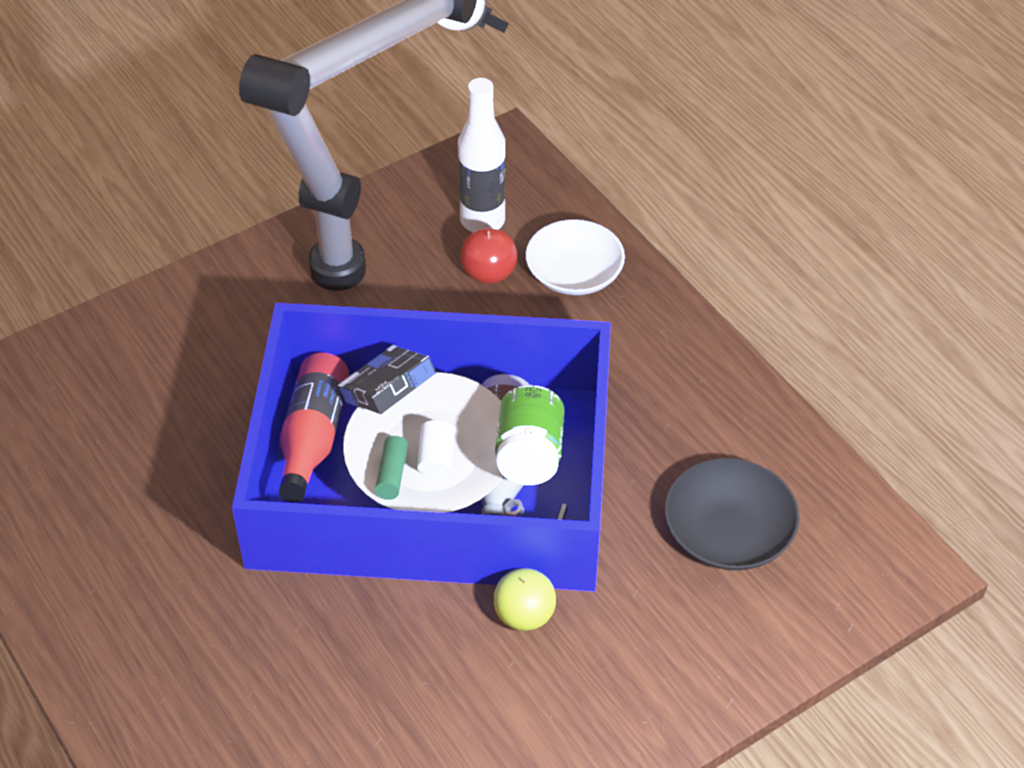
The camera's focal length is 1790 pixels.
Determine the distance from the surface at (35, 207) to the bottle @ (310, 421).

1.58 metres

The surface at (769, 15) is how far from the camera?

3.79 metres

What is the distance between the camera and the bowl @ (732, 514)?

2.09 metres

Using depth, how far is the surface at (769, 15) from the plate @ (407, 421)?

2.00 metres

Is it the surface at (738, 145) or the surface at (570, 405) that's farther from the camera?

The surface at (738, 145)

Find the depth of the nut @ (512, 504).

2.04 metres

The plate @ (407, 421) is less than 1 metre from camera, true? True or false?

False

